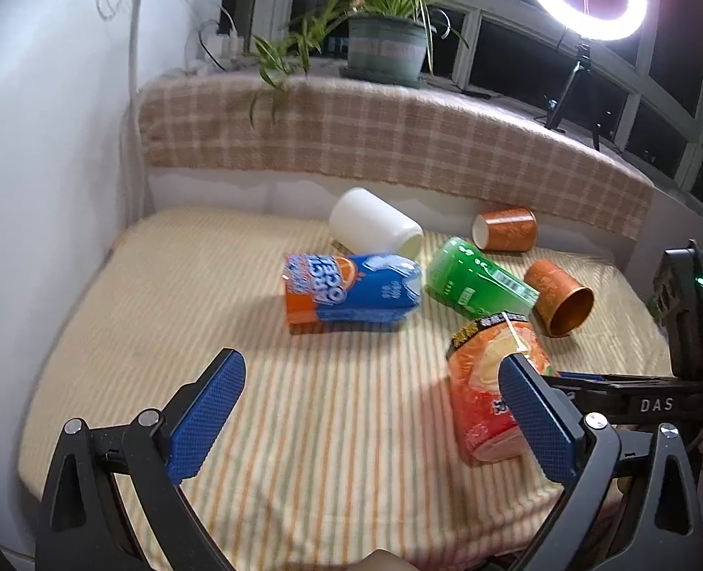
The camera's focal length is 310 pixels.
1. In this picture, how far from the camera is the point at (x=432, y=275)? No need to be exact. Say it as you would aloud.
thirty-two centimetres
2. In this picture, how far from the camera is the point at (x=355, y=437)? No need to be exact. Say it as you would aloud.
twenty-one centimetres
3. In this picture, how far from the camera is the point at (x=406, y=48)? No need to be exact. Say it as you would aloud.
thirty-six centimetres
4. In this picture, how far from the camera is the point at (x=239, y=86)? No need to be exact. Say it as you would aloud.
thirty-three centimetres
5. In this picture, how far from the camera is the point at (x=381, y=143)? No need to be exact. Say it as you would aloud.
thirty-eight centimetres
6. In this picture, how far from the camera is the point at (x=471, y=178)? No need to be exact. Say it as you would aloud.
forty centimetres
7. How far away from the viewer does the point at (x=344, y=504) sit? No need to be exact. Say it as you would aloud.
seventeen centimetres
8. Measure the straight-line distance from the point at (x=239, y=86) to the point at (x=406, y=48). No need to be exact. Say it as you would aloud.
twenty-five centimetres
